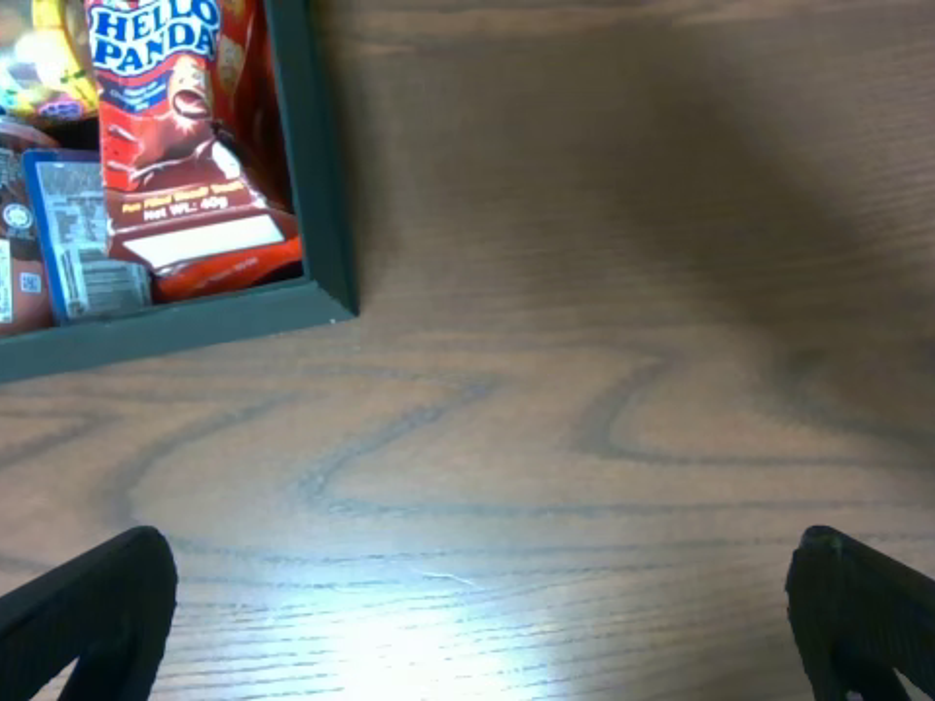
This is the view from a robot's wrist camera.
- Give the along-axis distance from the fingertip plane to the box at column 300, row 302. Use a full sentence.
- In the gripper's forward direction, the gap from the tips to the box measures 17.6 centimeters.
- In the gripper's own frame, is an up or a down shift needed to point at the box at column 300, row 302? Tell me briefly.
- The gripper should go down.
